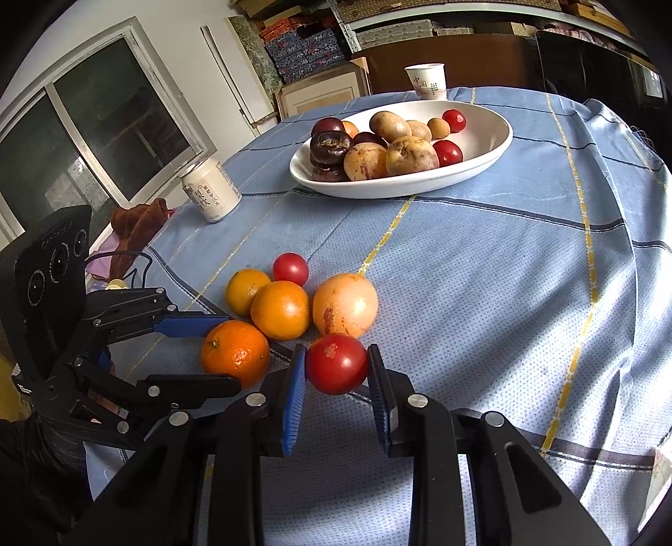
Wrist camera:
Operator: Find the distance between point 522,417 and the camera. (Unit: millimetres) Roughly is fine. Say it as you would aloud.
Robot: Eighty-five millimetres.
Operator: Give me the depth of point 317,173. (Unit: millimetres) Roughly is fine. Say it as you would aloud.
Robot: Two hundred forty-four millimetres.
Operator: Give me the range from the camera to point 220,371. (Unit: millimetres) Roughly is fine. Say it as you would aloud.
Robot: One hundred thirty millimetres.
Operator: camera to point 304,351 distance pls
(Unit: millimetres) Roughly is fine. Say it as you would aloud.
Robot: One hundred fifteen millimetres.
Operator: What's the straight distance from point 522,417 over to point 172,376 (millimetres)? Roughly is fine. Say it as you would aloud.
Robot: One hundred seventy-seven millimetres.
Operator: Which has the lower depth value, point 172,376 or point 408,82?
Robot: Point 172,376.
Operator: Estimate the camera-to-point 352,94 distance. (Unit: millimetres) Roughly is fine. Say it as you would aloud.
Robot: One thousand seventy-nine millimetres.
